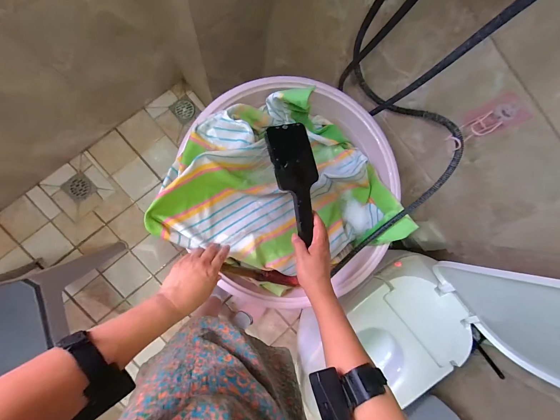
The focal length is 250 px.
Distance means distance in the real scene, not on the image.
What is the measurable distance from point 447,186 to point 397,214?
22.1cm

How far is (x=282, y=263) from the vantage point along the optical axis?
0.602 metres

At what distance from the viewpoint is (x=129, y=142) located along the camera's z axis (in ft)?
3.707

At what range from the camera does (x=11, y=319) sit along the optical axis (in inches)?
27.04

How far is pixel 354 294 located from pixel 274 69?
34.20 inches

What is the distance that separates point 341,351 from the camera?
0.359m

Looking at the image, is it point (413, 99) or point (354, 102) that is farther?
point (354, 102)

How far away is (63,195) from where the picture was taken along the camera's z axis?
107.6 centimetres

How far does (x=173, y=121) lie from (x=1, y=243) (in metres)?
0.853

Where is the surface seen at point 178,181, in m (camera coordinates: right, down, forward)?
(-0.191, -0.054, 0.480)

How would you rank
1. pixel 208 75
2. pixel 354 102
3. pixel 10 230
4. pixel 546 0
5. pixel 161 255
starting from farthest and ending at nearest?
pixel 161 255
pixel 10 230
pixel 208 75
pixel 354 102
pixel 546 0

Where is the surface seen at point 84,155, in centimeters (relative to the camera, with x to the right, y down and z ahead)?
(-82.8, -22.9, 107.8)

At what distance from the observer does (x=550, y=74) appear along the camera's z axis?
349 millimetres

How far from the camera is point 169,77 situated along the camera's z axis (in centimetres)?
109.9

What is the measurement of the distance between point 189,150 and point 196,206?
0.397 ft

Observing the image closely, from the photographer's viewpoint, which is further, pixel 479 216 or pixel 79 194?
pixel 79 194

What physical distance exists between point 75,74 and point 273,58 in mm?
631

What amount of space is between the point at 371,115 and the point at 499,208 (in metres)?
0.364

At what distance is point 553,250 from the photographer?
0.557m

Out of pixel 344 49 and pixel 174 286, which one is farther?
pixel 344 49

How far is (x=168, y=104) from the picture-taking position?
1.148 meters

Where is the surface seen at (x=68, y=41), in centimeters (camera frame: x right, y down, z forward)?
(-56.4, -44.7, 67.8)

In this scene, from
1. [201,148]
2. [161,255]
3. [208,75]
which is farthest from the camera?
[161,255]
